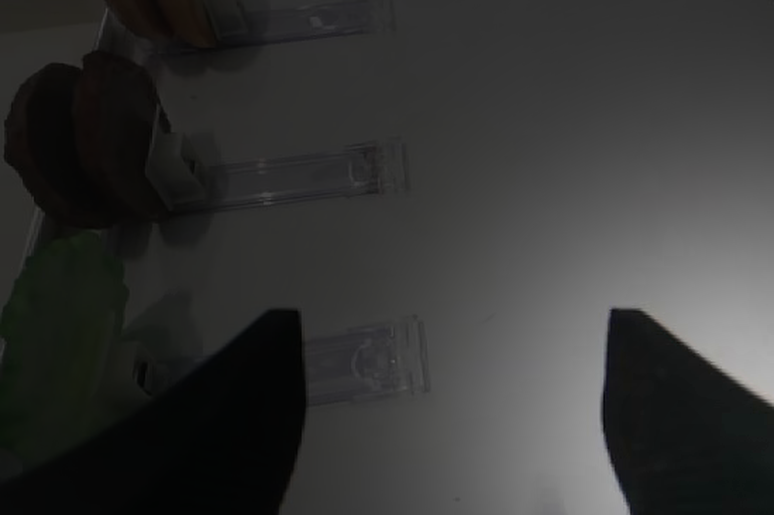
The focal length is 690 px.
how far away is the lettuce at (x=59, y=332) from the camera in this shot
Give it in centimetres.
27.2

